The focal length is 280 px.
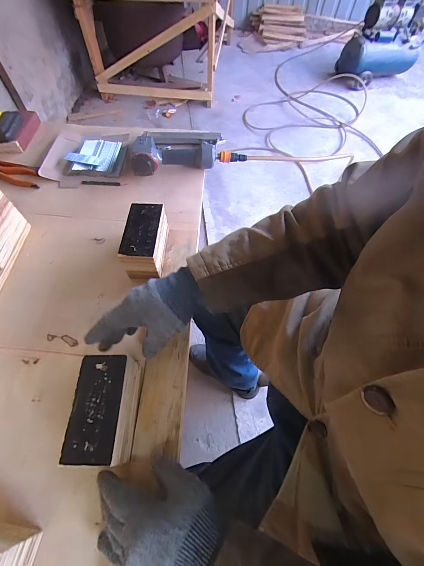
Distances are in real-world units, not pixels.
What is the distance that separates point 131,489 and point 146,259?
297mm

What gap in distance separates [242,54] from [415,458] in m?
2.43

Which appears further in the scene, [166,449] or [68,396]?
[68,396]

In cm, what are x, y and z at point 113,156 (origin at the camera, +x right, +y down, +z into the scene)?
(-24.5, -31.4, 65.3)

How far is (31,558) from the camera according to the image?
0.33 metres

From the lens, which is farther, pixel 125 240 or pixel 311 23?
pixel 311 23

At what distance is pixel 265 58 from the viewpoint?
1.91 meters

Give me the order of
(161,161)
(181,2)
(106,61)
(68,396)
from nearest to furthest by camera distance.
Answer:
(68,396)
(161,161)
(181,2)
(106,61)

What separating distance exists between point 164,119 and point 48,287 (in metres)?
1.54

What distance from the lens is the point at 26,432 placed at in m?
0.39

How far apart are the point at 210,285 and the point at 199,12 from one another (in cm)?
164.5

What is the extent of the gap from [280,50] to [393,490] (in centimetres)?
253.8

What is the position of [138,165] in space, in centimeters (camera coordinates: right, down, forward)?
(-17.0, -27.1, 60.9)

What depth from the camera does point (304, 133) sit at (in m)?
1.61

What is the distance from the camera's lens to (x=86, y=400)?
336 millimetres

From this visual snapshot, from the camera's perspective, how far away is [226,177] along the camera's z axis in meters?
1.44

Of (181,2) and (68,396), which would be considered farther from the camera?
(181,2)

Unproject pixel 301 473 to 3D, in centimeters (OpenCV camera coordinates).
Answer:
(10.7, 22.9, 35.6)

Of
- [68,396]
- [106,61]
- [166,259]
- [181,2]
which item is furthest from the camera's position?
[106,61]

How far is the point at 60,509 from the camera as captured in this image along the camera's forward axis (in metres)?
0.35

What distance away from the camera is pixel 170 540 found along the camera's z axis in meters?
0.26

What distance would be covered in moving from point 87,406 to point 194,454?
71.0 cm

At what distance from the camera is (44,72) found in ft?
4.41
